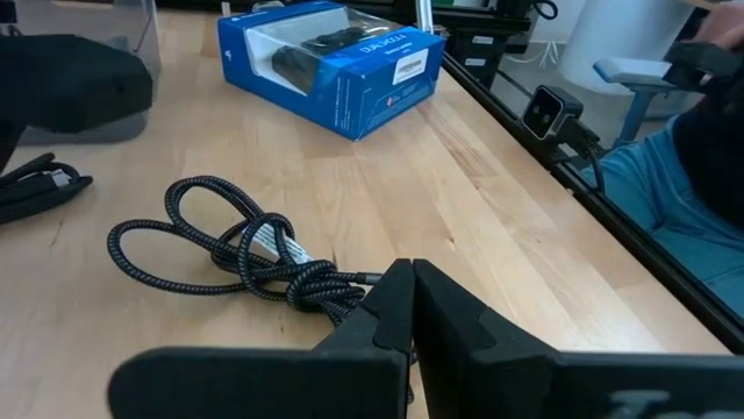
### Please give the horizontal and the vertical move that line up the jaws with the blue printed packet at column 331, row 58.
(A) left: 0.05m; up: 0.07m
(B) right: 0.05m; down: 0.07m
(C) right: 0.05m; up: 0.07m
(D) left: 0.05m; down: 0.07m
(A) left: 0.05m; up: 0.07m

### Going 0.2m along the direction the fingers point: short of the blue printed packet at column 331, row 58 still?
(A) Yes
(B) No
(A) Yes

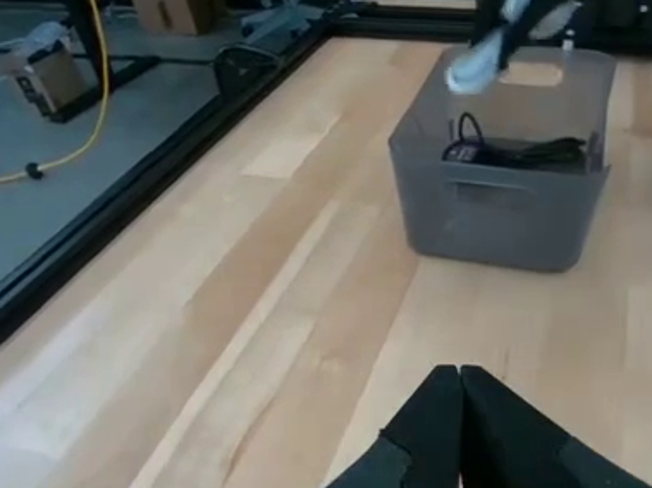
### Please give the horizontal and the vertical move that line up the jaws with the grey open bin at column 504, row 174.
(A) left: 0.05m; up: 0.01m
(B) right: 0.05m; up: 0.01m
(B) right: 0.05m; up: 0.01m

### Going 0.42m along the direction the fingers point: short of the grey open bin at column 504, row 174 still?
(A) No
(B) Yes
(A) No

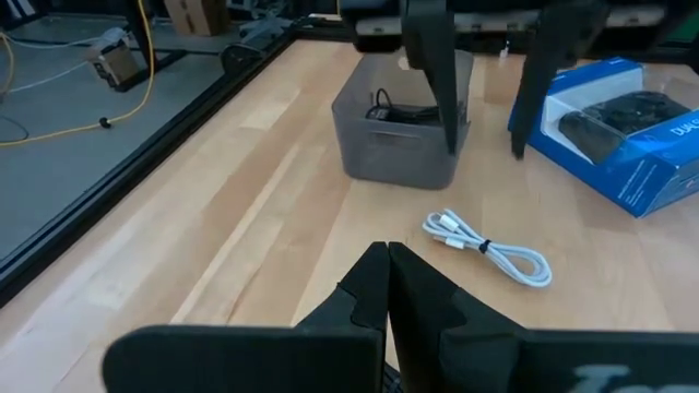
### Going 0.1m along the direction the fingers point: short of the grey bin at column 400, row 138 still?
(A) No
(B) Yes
(B) Yes

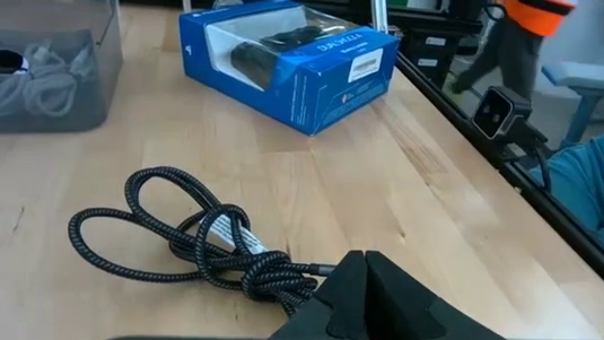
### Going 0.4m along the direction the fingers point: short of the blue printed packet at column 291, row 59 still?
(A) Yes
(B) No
(B) No

